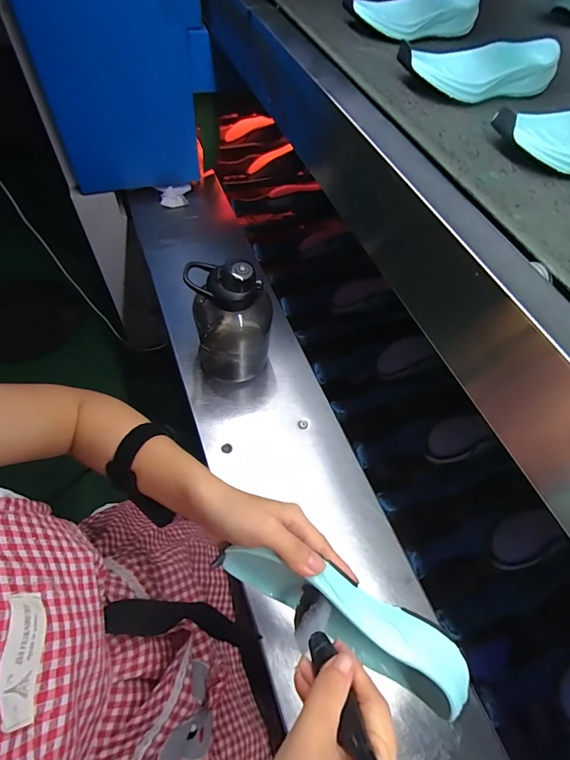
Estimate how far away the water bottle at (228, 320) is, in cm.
62.4
